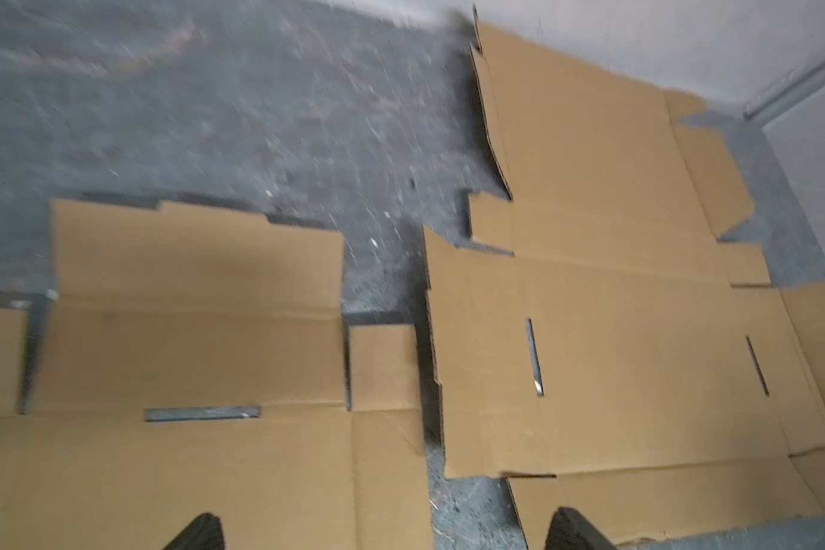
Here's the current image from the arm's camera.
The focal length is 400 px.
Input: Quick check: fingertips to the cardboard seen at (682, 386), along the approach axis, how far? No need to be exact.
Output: 9 inches.
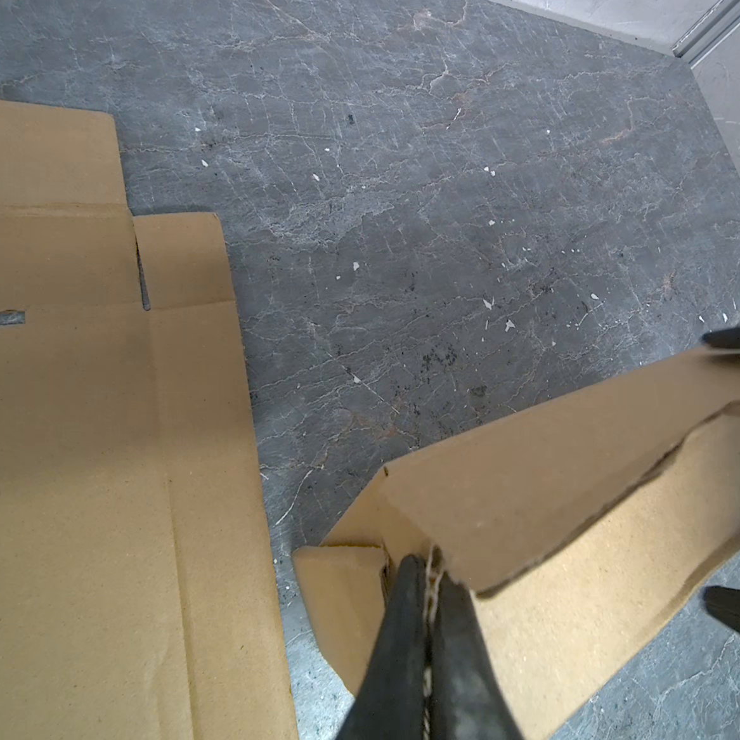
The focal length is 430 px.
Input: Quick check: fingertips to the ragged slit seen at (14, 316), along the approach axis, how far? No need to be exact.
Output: 5 inches.
